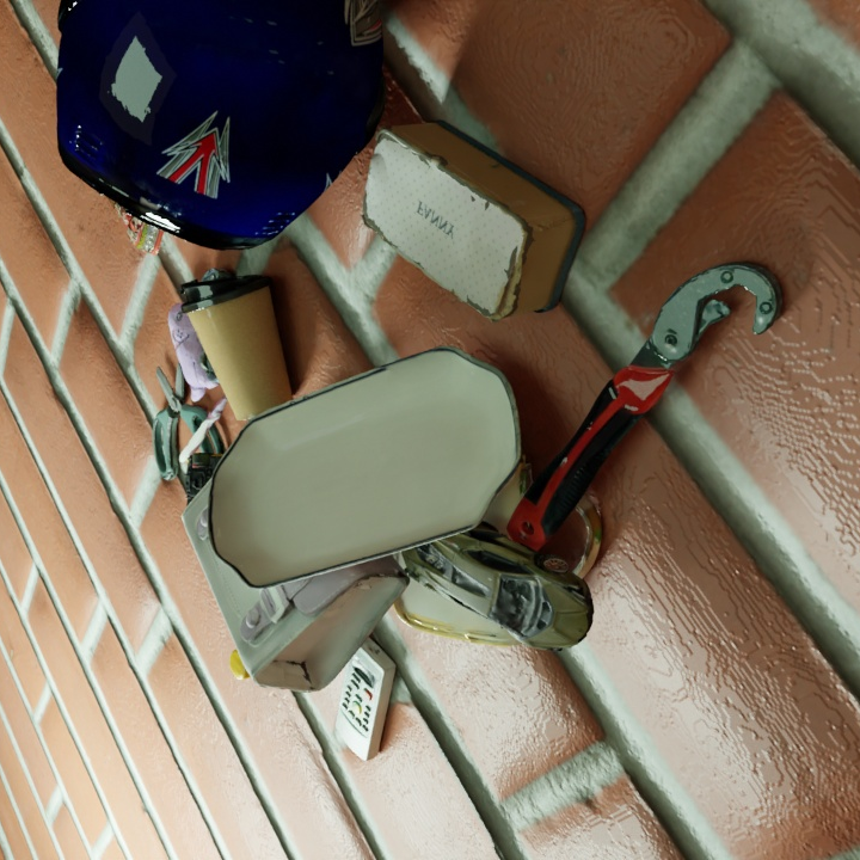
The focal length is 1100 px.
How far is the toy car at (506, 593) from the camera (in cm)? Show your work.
Edge pixels: (398, 599), (593, 617)
Physical span across the view ≈ 14.4 cm
Apparent span = √((593 − 398)² + (617 − 599)²) = 196 px
Distance = focal length × physical span / apparent span = 1100 × 14.4 / 196 = 80.8 cm
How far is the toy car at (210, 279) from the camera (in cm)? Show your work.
Edge pixels: (229, 271), (210, 378)
Physical span across the view ≈ 11.4 cm
Apparent span = √((229 − 210)² + (378 − 271)²) = 109 px
Distance = focal length × physical span / apparent span = 1100 × 11.4 / 109 = 115.0 cm
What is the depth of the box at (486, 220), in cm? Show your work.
Edge pixels: (370, 159), (565, 282)
Physical span across the view ≈ 16.6 cm
Apparent span = √((565 − 370)² + (282 − 159)²) = 231 px
Distance = focal length × physical span / apparent span = 1100 × 16.6 / 231 = 79.0 cm
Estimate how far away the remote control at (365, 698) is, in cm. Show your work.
Edge pixels: (376, 643), (352, 752)
Physical span across the view ≈ 11.2 cm
Apparent span = √((376 − 352)² + (752 − 643)²) = 112 px
Distance = focal length × physical span / apparent span = 1100 × 11.2 / 112 = 110.0 cm
